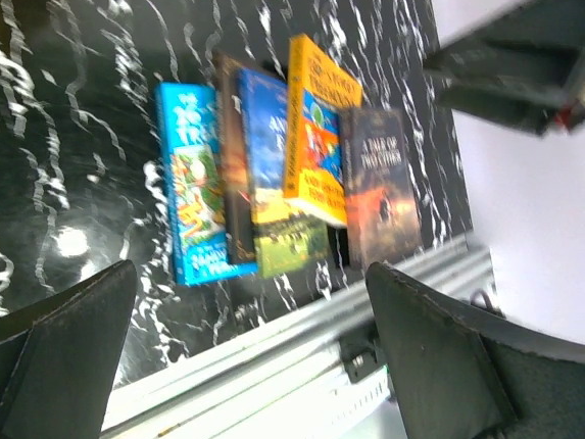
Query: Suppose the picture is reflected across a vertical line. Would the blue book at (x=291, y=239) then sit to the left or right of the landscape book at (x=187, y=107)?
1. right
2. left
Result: 2
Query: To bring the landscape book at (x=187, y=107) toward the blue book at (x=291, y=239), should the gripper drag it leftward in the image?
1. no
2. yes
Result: 1
